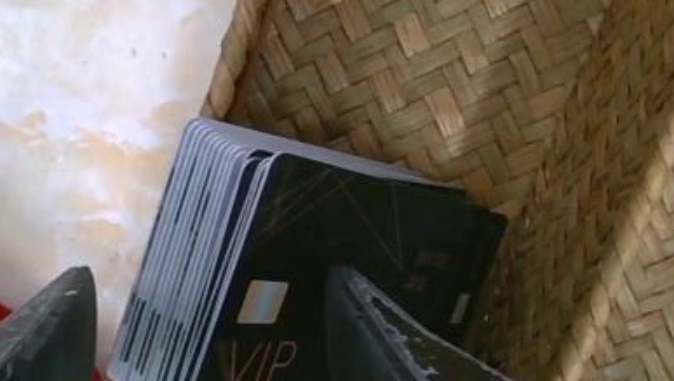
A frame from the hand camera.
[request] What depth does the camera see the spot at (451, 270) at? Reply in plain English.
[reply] The spot at (451, 270) sits about 19 centimetres away.
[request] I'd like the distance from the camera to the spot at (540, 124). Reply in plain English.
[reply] It's roughly 21 centimetres from the lens.
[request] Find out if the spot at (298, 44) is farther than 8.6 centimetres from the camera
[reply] Yes.
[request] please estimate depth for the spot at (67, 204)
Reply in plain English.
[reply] The camera is 20 centimetres from the spot at (67, 204).
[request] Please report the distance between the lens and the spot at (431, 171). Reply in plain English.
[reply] It's 21 centimetres away.
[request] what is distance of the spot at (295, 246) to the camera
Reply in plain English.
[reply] About 14 centimetres.
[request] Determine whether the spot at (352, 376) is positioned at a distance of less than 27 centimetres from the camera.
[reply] Yes.
